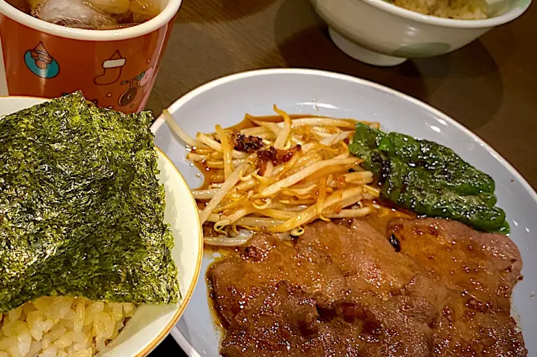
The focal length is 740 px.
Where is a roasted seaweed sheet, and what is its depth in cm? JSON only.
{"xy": [71, 207], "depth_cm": 25.1}
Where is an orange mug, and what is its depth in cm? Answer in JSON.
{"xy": [49, 42], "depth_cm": 29.1}
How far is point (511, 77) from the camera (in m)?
0.50
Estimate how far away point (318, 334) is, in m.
0.32
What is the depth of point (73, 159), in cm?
25.7
